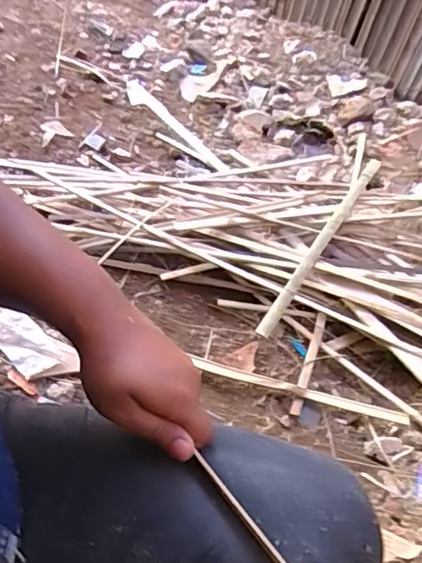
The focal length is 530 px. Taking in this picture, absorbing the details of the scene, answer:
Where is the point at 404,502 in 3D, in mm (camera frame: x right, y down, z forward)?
(300, 347, 827)

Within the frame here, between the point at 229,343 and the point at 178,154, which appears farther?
the point at 178,154

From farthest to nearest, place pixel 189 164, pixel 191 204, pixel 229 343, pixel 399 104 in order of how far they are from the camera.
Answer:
1. pixel 399 104
2. pixel 189 164
3. pixel 191 204
4. pixel 229 343

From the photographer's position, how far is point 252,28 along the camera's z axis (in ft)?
5.632

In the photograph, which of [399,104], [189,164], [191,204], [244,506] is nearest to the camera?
[244,506]

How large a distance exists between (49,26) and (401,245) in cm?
122.0

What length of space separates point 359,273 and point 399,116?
2.118ft

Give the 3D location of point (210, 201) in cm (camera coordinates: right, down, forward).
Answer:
(-0.6, -15.5, 112.3)

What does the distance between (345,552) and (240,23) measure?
1.666m

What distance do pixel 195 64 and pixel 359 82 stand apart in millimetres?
445

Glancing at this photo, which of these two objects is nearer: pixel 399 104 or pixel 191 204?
pixel 191 204

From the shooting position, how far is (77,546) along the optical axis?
0.345 m

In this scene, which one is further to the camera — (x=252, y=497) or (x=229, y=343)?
(x=229, y=343)

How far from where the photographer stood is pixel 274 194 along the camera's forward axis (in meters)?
1.192

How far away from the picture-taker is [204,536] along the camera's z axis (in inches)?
13.75

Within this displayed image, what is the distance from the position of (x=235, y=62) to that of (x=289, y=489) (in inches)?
55.74

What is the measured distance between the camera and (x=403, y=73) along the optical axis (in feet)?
5.164

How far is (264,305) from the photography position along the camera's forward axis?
3.471 ft

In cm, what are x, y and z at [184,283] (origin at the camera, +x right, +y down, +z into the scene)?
(-5.6, 0.8, 107.4)

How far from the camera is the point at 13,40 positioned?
1642 mm

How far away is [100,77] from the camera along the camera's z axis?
1.527m

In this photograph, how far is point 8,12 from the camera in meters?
1.729

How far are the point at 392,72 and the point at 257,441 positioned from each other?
1.454 metres
